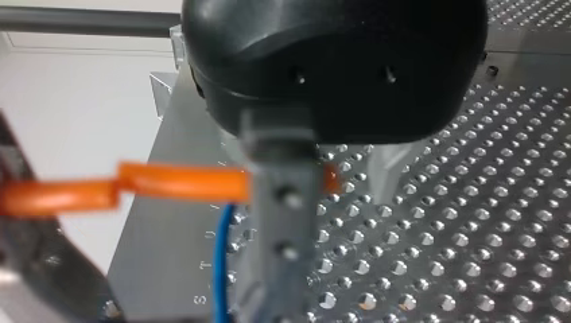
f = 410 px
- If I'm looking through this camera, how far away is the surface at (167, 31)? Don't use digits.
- fifty centimetres
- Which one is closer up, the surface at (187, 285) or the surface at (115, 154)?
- the surface at (187, 285)
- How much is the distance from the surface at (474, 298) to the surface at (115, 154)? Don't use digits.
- one hundred twenty-eight centimetres
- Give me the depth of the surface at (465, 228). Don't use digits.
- twenty-four centimetres
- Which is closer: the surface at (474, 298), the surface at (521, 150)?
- the surface at (474, 298)
